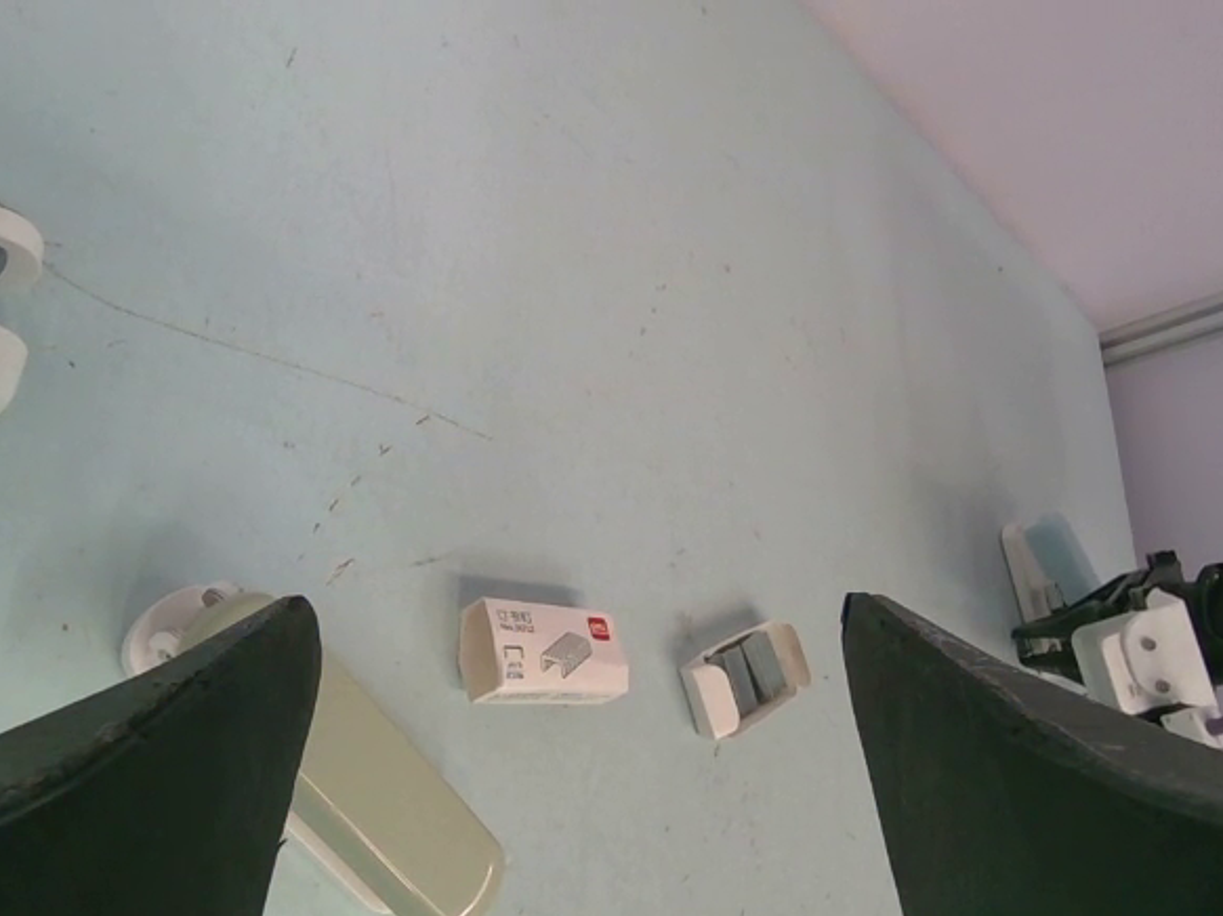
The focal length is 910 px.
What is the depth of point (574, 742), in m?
0.313
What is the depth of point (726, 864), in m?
0.350
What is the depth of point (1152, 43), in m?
0.586
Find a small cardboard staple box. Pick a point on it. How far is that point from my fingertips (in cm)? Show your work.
Where the fingertips would meet: pixel (579, 615), depth: about 14.9 cm
Small cardboard staple box: pixel (543, 656), depth: about 28.4 cm
Ahead = object depth - fingertip depth = 28.4 - 14.9 = 13.5 cm
Right of the fingertips: about -1.3 cm
Down from the fingertips: about 2.9 cm
Distance = sqrt(ahead^2 + right^2 + down^2) = sqrt(13.5^2 + (-1.3)^2 + 2.9^2) = 13.9 cm
